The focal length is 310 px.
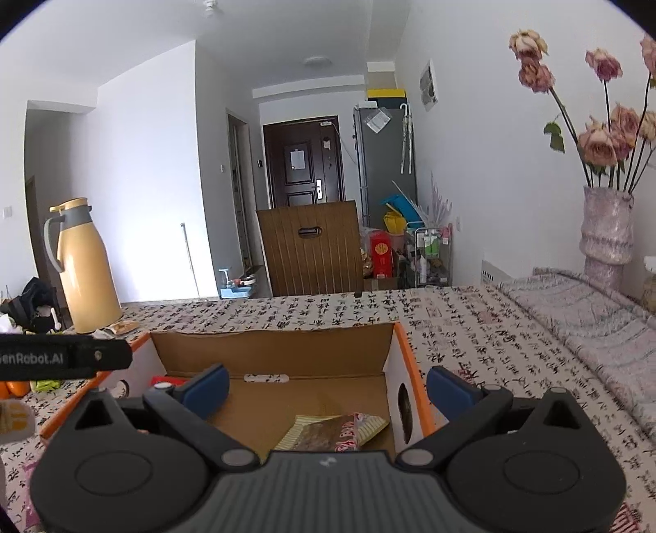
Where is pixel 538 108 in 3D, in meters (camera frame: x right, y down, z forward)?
(0.685, -0.612, 0.675)

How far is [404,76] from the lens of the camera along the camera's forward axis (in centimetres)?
241.7

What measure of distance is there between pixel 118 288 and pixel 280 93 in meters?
3.414

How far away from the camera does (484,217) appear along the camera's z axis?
1323 millimetres

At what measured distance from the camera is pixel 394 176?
2762 millimetres

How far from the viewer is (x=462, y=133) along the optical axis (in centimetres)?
139.5

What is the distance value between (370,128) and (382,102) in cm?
34.9

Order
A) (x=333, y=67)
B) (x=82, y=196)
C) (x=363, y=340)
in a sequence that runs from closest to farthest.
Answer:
1. (x=363, y=340)
2. (x=82, y=196)
3. (x=333, y=67)

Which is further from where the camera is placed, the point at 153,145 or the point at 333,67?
the point at 333,67

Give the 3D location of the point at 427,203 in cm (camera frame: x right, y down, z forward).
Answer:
(83.5, -78.5, 240.8)

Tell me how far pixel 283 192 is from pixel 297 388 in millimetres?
4561

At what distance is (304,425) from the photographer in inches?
10.76

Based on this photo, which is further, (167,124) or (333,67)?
(333,67)

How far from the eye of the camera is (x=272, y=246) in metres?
1.119

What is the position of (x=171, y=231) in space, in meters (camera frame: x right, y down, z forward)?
(-1.500, -0.622, 2.584)

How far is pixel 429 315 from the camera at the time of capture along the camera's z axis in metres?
0.505

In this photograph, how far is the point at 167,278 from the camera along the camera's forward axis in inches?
108.25

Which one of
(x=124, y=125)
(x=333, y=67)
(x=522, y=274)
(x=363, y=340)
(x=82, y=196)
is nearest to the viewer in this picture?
(x=363, y=340)

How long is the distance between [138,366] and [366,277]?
1.480m

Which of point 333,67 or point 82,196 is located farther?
point 333,67

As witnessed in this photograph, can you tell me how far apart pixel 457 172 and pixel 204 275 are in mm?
2313

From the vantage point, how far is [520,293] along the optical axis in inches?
20.31

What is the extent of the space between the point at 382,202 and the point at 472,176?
150.6cm
